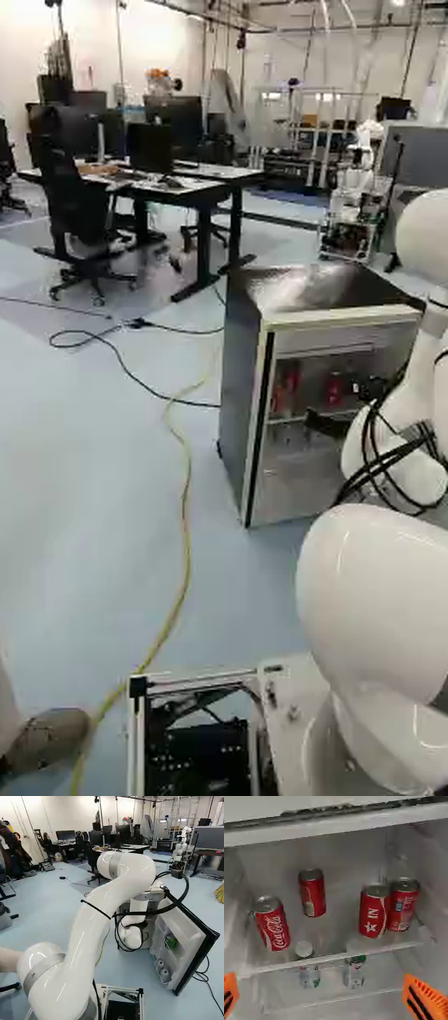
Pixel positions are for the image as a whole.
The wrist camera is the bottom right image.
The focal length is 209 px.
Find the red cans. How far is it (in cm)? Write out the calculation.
Position in the image: (315, 891)
Edges: (309, 870), (315, 917)
Size in the image = √((315 − 309)² + (917 − 870)²) = 47 px
Physical size ≈ 10.7 cm
Depth = focal length × physical size ÷ size in the image = 209 × 10.7 ÷ 47 = 47.6 cm
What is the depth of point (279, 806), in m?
0.225
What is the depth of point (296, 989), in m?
0.556
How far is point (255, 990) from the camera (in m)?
0.487
